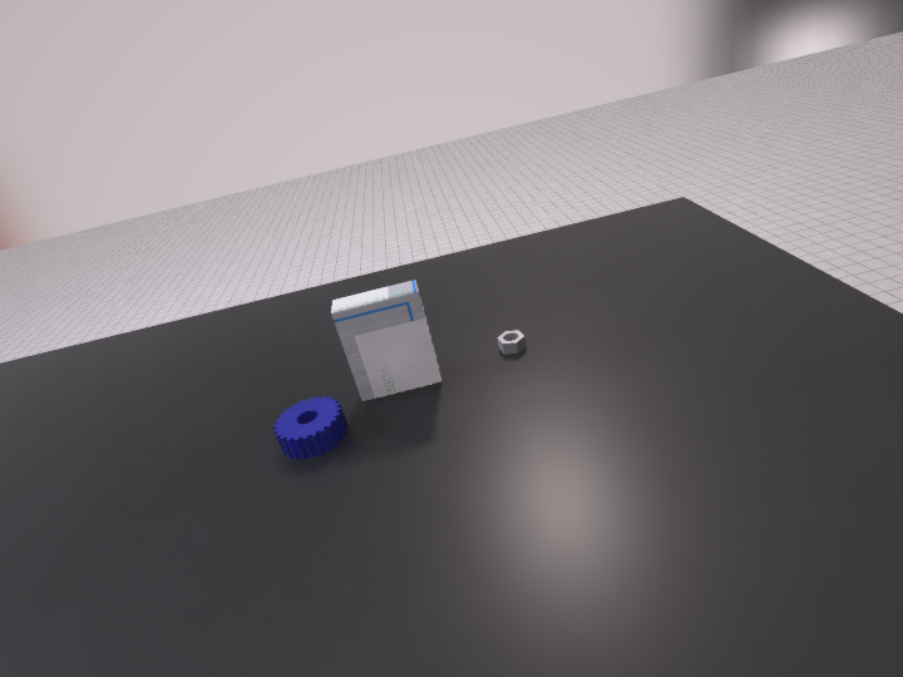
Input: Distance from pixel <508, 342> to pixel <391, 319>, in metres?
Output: 0.066 m.
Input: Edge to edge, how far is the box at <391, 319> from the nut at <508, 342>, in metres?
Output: 0.035 m.
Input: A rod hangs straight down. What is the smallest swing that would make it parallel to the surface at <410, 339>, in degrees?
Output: 0°.
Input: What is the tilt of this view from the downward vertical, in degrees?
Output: 61°.
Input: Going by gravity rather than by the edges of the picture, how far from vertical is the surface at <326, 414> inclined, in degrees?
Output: 90°.
